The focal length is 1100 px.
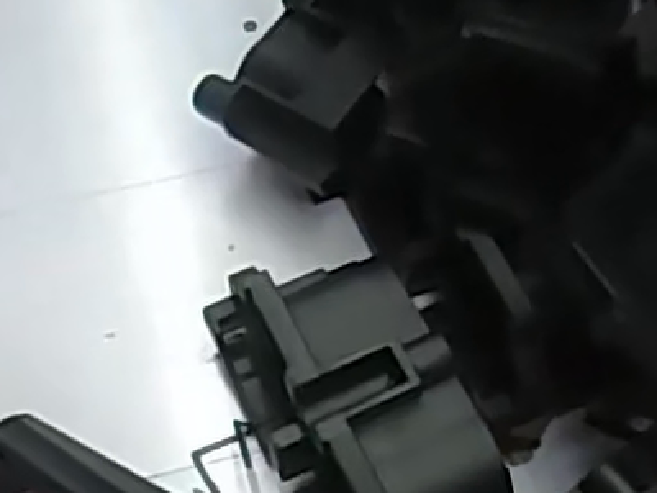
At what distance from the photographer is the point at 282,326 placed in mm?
284

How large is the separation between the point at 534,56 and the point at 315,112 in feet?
0.248

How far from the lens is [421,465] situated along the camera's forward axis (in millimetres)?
270

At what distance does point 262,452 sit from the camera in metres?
0.314

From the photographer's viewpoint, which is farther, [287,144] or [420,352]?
[287,144]

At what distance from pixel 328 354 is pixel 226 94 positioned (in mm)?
97

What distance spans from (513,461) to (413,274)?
60 mm

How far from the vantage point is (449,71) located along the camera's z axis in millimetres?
268

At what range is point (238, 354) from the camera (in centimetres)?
32.5

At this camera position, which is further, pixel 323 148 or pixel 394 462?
pixel 323 148

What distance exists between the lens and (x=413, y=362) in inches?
10.89

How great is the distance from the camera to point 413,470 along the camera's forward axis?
27.0 centimetres

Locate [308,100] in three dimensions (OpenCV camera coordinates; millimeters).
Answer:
(-6, -42, 322)

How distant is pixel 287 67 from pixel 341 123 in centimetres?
3.8

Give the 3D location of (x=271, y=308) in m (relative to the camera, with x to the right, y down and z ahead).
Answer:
(-0.015, 0.016, 0.287)

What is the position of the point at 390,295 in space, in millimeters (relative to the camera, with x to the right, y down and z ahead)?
(17, 13, 296)

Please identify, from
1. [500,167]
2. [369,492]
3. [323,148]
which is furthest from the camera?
[323,148]

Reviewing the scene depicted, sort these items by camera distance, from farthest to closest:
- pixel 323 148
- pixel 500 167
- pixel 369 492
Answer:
pixel 323 148 → pixel 500 167 → pixel 369 492

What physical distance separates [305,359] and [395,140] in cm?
6.0

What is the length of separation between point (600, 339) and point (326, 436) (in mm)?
71

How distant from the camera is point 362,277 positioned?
0.303m

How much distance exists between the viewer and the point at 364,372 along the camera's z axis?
279 millimetres

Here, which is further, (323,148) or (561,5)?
(323,148)
